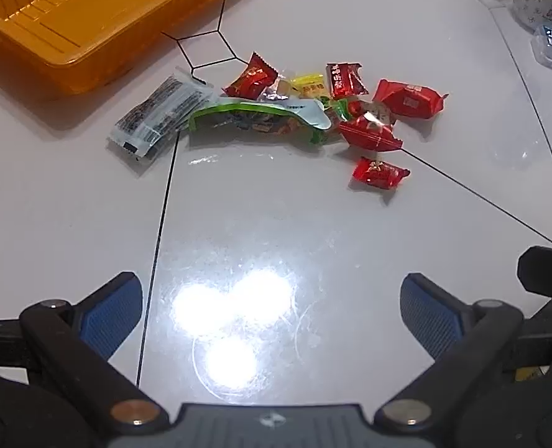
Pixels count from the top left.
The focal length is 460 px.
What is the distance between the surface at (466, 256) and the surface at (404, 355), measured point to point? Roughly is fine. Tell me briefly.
The surface at (466, 256) and the surface at (404, 355) are 0.10 m apart.
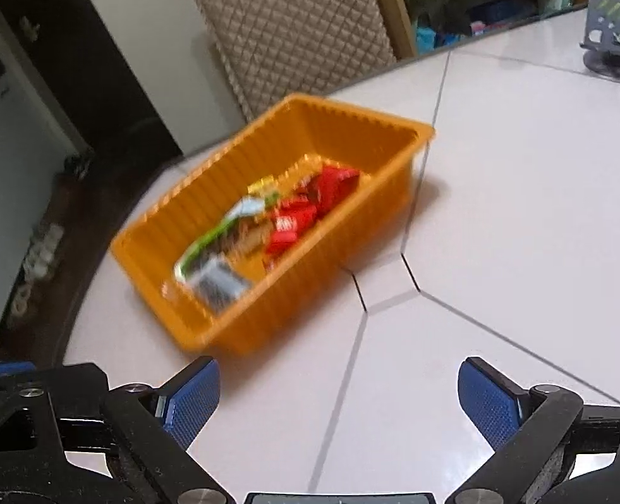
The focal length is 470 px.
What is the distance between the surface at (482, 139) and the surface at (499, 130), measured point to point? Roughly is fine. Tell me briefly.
The surface at (482, 139) and the surface at (499, 130) are 0.02 m apart.
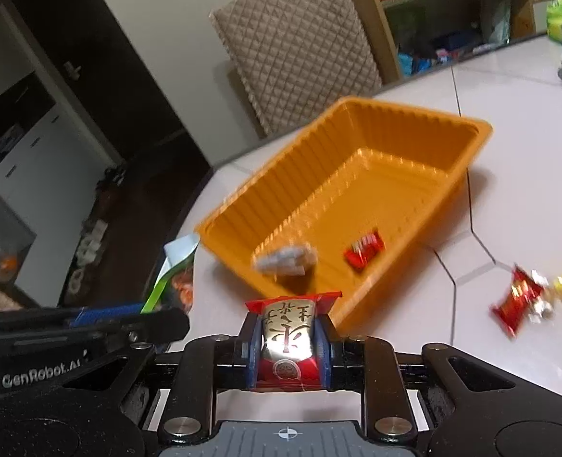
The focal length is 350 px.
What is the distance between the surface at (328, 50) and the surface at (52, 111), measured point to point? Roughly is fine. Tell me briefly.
The surface at (328, 50) and the surface at (52, 111) are 2.41 m apart.
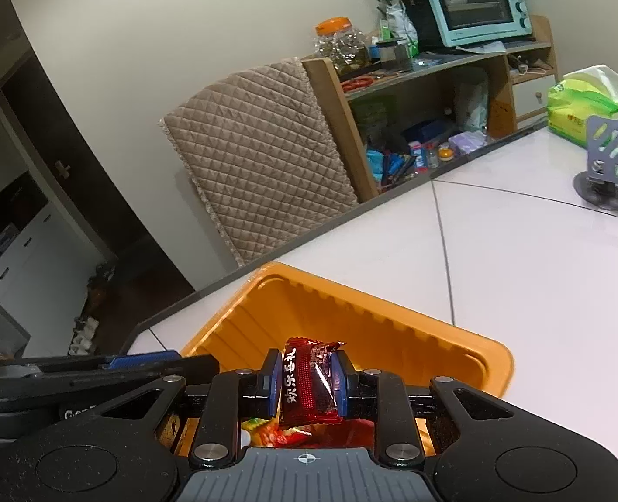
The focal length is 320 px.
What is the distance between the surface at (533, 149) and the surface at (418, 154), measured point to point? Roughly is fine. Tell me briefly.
The surface at (533, 149) and the surface at (418, 154) are 0.60 m apart.
